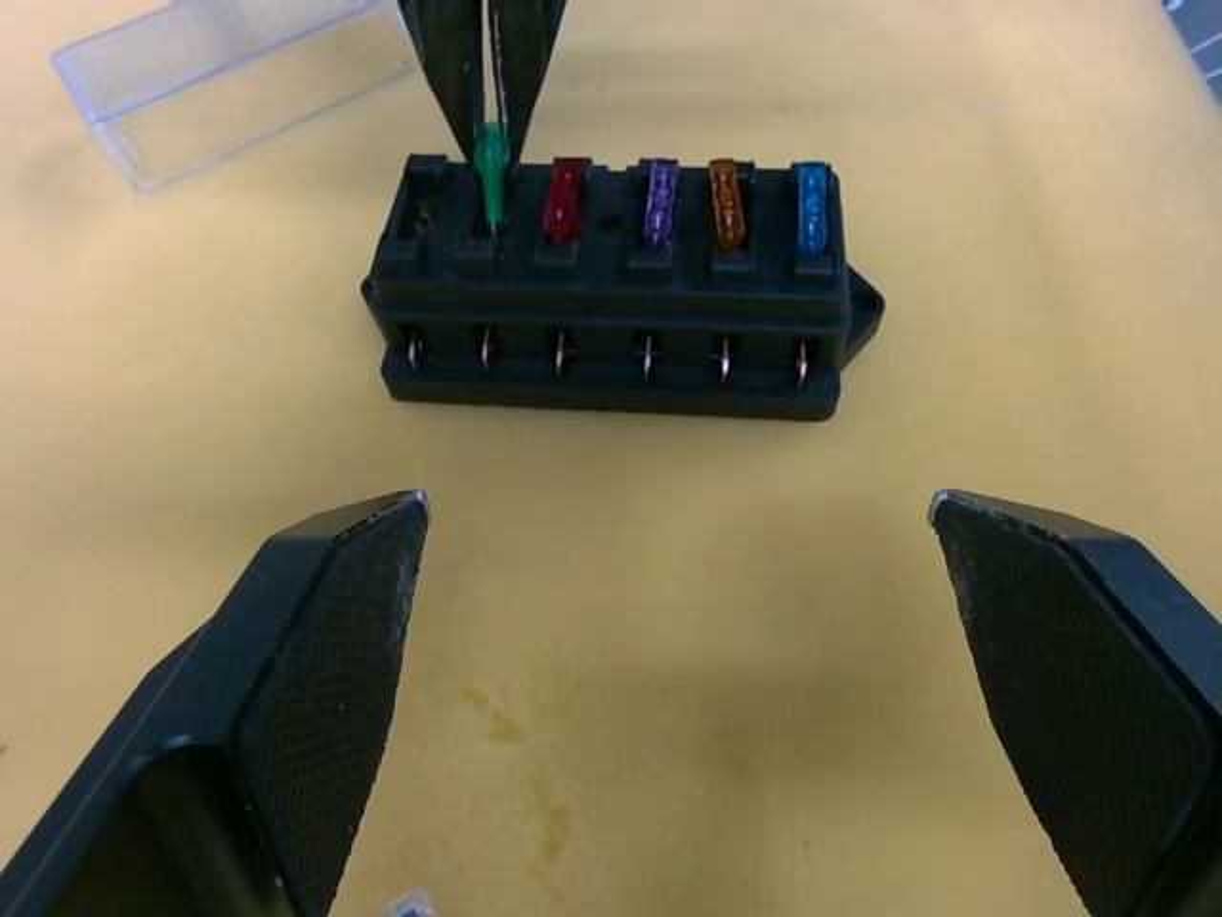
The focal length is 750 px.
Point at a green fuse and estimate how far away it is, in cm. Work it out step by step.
Position in the image: (489, 148)
Endpoints: (491, 123), (491, 230)
Apparent size = 230 − 123 = 107 px
Real size ≈ 2.0 cm
Distance = focal length × real size / apparent size = 750 × 2.0 / 107 = 14.0 cm
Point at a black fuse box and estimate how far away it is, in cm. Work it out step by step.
Position in the image: (604, 323)
Endpoints: (371, 271), (881, 296)
Apparent size = √((881 − 371)² + (296 − 271)²) = 511 px
Real size ≈ 10.4 cm
Distance = focal length × real size / apparent size = 750 × 10.4 / 511 = 15.3 cm
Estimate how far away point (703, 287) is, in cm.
14.0
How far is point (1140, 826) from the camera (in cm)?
6.3
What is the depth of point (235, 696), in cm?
5.7
